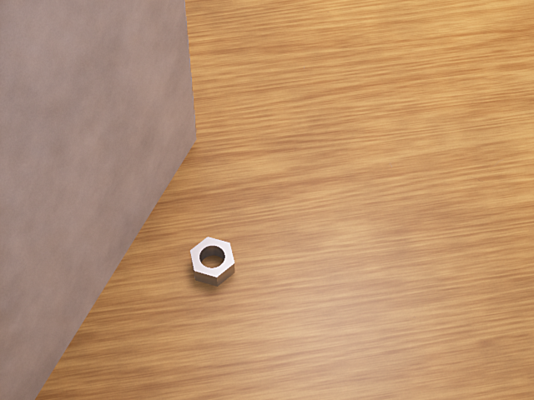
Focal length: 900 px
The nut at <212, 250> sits 725 millimetres from the camera.
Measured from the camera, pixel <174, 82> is 691 millimetres away.
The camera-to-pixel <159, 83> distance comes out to 664 millimetres.
